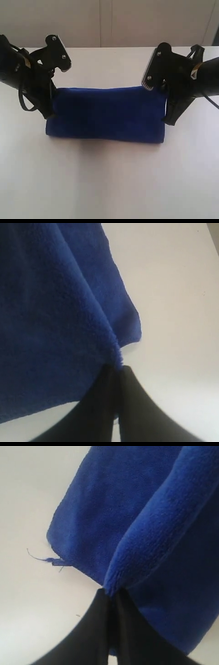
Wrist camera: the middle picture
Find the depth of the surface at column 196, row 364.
35.3 cm
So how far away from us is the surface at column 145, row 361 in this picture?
29.8 cm
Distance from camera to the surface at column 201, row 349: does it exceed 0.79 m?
no
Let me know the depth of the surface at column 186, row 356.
34.3 cm
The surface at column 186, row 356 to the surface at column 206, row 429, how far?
11.2 cm
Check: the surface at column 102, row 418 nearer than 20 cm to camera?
yes
